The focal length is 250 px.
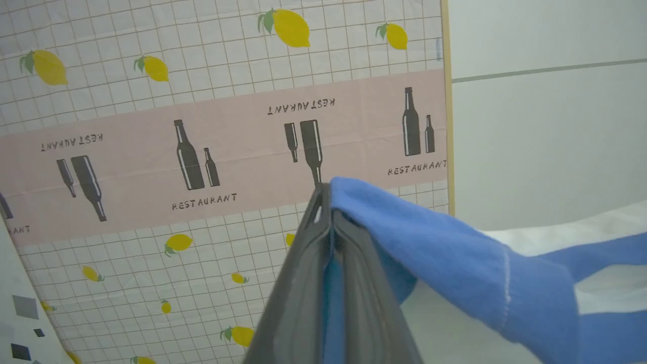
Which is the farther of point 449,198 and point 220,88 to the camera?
point 449,198

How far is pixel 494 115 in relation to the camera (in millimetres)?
845

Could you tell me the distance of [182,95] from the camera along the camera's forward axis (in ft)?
1.917

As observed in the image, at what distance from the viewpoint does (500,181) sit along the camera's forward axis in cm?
89.9

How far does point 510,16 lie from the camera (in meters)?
0.784

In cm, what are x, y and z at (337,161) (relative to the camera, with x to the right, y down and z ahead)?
(4.3, -3.3, 65.7)

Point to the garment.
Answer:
[444,253]

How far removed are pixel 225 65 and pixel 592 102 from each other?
127.1cm

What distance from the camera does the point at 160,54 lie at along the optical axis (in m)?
0.560

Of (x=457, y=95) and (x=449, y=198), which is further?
(x=457, y=95)

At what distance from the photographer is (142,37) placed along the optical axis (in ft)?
1.802

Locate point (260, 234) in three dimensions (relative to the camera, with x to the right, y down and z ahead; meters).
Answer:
(-0.170, 0.167, 0.685)

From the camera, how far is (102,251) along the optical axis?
654mm

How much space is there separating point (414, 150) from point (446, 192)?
16.2cm

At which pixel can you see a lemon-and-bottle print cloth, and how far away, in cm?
[202,151], 61.8 cm

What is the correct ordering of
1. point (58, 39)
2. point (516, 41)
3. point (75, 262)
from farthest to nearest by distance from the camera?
1. point (516, 41)
2. point (75, 262)
3. point (58, 39)

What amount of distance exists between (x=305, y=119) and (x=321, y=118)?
0.042 m

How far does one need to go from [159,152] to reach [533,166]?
48.17 inches

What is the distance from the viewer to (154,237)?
2.161 ft
